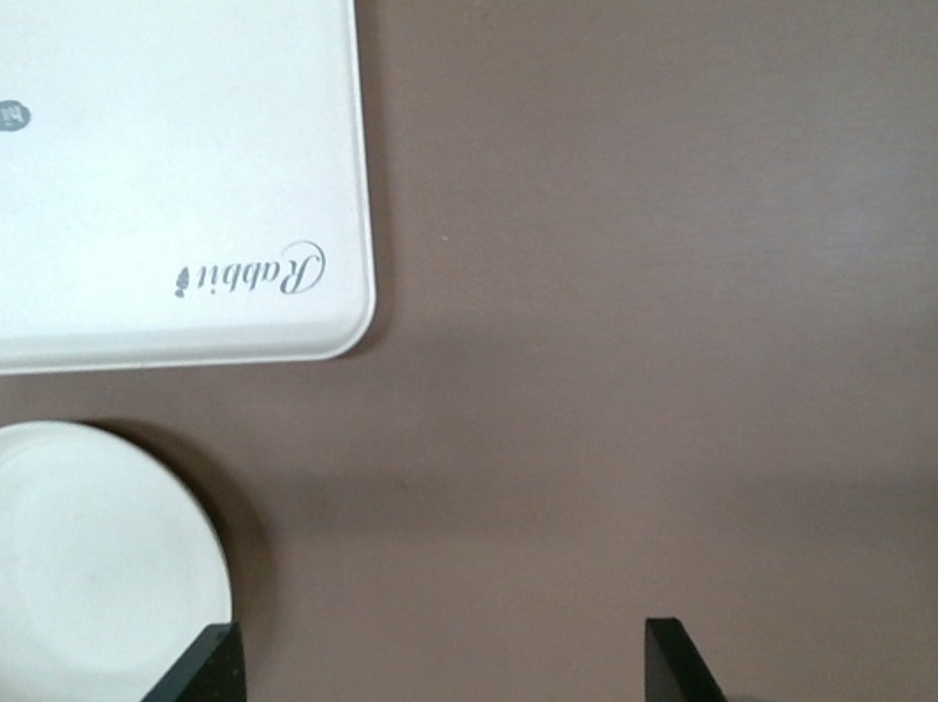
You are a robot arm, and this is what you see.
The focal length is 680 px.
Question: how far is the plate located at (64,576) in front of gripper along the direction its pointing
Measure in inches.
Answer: 9.2 inches

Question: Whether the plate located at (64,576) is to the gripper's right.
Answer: no

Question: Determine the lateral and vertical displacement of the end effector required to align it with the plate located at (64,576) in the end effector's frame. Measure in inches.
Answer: left by 9.5 inches, down by 3.2 inches

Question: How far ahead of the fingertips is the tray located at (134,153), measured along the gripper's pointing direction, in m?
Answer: 0.221 meters

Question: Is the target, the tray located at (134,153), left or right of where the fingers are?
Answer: left

